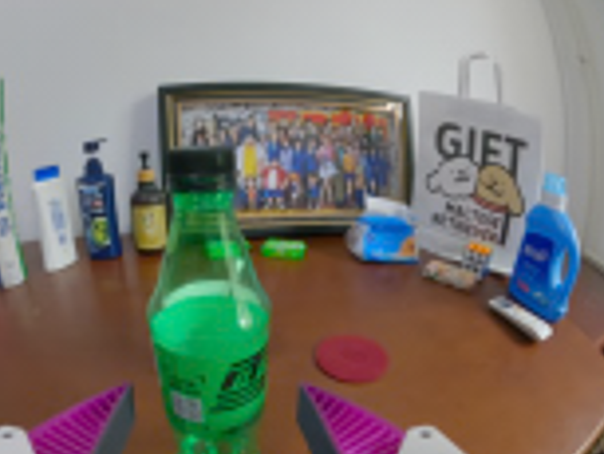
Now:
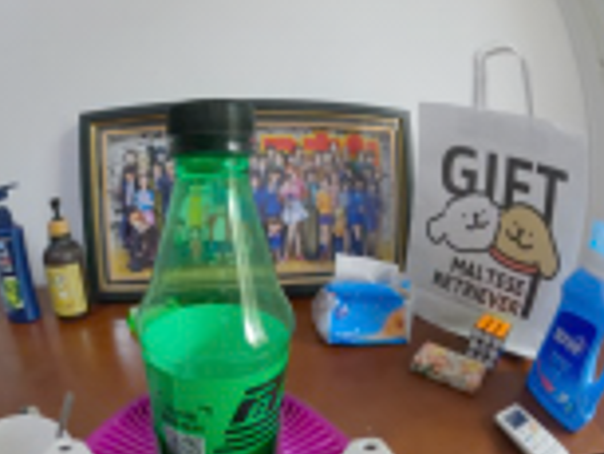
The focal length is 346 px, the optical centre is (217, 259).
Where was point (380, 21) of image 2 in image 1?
[388, 25]
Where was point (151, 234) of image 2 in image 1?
hidden
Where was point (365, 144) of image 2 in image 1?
[376, 120]
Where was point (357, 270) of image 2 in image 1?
[379, 207]
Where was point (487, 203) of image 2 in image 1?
[469, 163]
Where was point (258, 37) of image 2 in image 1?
[296, 35]
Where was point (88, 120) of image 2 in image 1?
[165, 91]
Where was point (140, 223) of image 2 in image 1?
hidden
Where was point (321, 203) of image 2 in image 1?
[346, 163]
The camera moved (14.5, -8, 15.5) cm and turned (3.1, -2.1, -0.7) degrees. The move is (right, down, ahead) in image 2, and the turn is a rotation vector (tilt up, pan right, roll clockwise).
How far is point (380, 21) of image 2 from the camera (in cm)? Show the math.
Match in image 1: (388, 25)
Lens distortion: too large to triangulate
Estimated depth ≈ 53.5 cm
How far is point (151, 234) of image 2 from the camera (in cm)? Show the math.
Match in image 1: hidden, so can't triangulate
Estimated depth ≈ 60.5 cm
